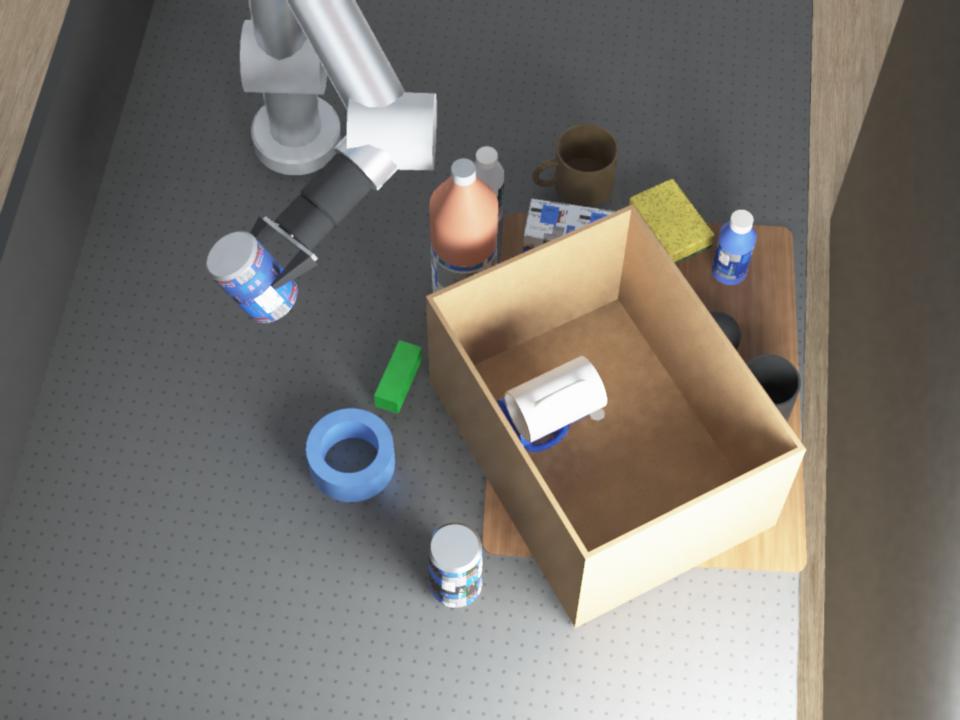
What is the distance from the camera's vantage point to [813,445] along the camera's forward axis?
9.338 ft

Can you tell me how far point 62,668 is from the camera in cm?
199.6

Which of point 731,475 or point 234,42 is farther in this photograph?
point 234,42

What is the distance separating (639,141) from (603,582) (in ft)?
2.51

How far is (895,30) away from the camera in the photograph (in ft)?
8.55

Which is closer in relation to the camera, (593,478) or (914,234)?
(593,478)

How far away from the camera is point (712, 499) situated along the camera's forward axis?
6.174 feet

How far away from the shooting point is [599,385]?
2010 millimetres

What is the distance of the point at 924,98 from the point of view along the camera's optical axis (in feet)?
7.60

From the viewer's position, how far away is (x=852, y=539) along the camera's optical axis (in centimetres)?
250.8

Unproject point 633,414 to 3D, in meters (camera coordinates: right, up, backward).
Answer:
(0.207, -0.074, -2.171)

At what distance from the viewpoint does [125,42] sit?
241.0cm

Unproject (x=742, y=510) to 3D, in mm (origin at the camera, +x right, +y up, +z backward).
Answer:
(322, -185, -1974)

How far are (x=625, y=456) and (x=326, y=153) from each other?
0.64 meters

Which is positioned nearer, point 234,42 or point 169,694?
point 169,694

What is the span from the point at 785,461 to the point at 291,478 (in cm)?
65.2

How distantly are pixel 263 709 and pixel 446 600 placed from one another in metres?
0.26
